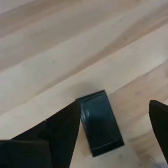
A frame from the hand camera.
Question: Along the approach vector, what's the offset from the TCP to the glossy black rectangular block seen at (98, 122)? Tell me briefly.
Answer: Something like 3.7 cm.

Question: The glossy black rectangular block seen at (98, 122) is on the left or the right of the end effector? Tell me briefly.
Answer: I'm going with left.

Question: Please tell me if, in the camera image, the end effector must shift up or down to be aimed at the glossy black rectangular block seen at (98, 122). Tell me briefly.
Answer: Head down to aim at the glossy black rectangular block seen at (98, 122).

